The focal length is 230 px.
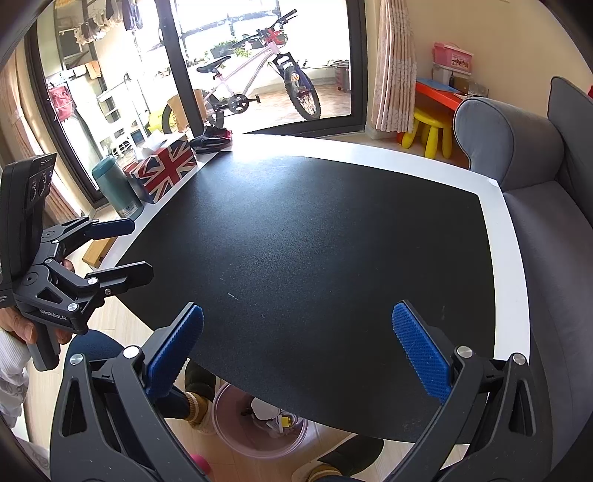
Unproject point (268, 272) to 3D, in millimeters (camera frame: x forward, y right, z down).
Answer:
(307, -37, 43)

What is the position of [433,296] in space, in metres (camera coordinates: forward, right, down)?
(0.251, 0.178, 0.073)

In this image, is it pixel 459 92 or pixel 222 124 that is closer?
pixel 459 92

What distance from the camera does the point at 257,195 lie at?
0.42 meters

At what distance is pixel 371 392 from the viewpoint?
0.19m

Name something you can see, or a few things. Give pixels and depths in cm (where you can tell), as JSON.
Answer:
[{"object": "Union Jack tissue box", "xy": [162, 166], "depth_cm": 44.3}, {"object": "green bottle", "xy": [115, 187], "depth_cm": 36.6}, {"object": "grey sofa", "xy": [537, 240]}, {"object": "black mat", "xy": [315, 229], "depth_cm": 34.7}, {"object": "translucent pink bin", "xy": [234, 433]}]

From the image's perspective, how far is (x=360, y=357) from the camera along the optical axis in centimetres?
22.1

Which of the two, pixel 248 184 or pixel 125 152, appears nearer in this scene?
pixel 248 184

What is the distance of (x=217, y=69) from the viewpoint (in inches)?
47.25

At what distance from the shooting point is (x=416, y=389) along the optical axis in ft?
0.61

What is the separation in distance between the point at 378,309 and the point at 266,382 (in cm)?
15.6

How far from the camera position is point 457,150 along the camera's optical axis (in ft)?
3.88

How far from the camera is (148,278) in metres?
0.14

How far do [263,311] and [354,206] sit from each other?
0.729 feet

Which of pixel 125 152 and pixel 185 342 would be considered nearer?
pixel 185 342

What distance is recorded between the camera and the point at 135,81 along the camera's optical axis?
1.77 m

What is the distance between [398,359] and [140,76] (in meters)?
3.40

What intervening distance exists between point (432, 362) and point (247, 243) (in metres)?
0.31
